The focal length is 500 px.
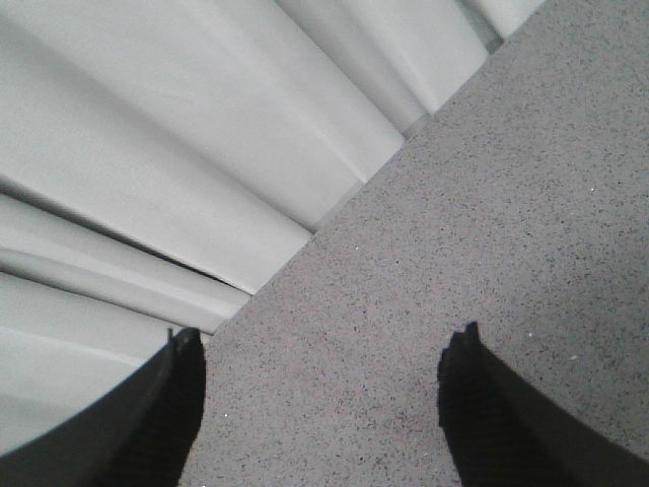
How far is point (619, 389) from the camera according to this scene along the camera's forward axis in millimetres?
367

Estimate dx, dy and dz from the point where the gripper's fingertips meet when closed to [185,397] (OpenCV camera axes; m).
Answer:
(-0.027, 0.000, -0.019)

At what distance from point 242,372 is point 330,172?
247 mm

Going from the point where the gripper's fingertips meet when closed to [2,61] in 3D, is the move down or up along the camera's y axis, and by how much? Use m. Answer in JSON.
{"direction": "up", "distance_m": 0.148}

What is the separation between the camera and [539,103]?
50.8 cm

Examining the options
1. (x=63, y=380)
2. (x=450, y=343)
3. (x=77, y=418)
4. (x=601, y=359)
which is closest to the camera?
(x=77, y=418)

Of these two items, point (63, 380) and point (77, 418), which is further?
point (63, 380)

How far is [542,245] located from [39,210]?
0.435m

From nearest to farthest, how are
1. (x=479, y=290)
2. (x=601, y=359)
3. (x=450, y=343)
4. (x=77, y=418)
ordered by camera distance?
(x=77, y=418)
(x=450, y=343)
(x=601, y=359)
(x=479, y=290)

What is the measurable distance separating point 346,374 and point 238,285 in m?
0.172

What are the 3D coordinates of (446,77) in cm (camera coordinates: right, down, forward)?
(13.3, -16.0, 55.1)

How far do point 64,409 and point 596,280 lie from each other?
0.579 m

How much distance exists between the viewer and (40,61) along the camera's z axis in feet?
1.240

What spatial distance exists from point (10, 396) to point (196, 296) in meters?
0.219

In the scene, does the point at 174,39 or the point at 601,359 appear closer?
the point at 601,359

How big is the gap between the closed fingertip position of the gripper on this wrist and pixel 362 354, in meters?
0.391

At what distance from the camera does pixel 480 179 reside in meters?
0.507

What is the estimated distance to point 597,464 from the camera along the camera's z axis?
0.067 m

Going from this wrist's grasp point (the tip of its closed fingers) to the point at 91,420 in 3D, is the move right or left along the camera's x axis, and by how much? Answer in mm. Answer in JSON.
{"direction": "left", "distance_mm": 34}

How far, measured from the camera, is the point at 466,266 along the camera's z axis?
0.474m

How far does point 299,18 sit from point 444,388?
41.3 cm

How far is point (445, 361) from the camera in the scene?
11.4cm

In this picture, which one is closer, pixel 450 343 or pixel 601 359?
pixel 450 343

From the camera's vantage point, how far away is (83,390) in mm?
579

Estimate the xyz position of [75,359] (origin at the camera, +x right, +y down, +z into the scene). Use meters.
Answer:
(-0.268, 0.146, 0.541)

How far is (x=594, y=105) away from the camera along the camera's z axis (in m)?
0.475

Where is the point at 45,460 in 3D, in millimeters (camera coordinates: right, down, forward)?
(-36, 30, 64)
